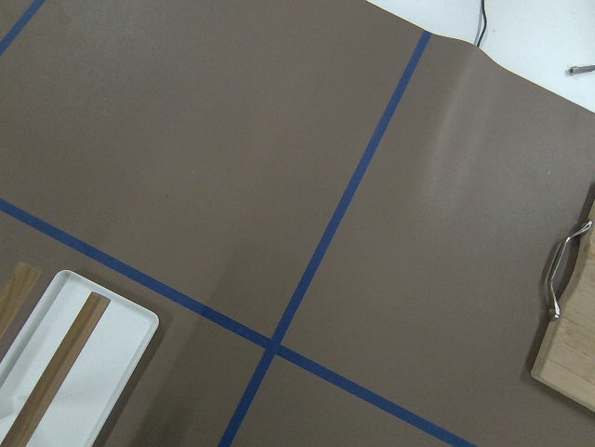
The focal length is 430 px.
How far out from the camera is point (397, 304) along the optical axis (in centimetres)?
43.2

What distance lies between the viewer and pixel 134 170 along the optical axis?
441mm

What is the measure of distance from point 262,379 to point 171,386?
83 mm

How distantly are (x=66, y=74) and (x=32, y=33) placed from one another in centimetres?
6.5

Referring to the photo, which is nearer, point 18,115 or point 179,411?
point 179,411

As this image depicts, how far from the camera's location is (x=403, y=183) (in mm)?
462

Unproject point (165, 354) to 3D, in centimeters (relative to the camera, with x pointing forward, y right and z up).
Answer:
(40.3, -12.3, -11.9)

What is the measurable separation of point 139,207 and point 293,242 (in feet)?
0.517

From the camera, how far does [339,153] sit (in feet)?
1.523

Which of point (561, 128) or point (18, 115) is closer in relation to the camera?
point (18, 115)

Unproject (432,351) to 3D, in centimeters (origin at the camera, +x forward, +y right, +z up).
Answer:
(42.4, 13.2, -12.3)

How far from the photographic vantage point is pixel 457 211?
1.507 feet

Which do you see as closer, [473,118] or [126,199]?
[126,199]

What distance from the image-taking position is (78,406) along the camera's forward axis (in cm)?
38.6

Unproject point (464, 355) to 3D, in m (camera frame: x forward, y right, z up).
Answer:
(0.425, 0.163, -0.127)

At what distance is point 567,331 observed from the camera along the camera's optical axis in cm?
42.5

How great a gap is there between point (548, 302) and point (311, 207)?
0.262 meters

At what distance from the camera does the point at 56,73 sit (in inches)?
18.06

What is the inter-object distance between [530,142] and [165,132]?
0.402m

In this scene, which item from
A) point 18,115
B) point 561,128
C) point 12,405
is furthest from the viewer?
point 561,128

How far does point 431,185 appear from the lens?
0.464 m

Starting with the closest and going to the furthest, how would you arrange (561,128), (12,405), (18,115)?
(12,405)
(18,115)
(561,128)

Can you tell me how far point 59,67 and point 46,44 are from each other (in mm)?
33
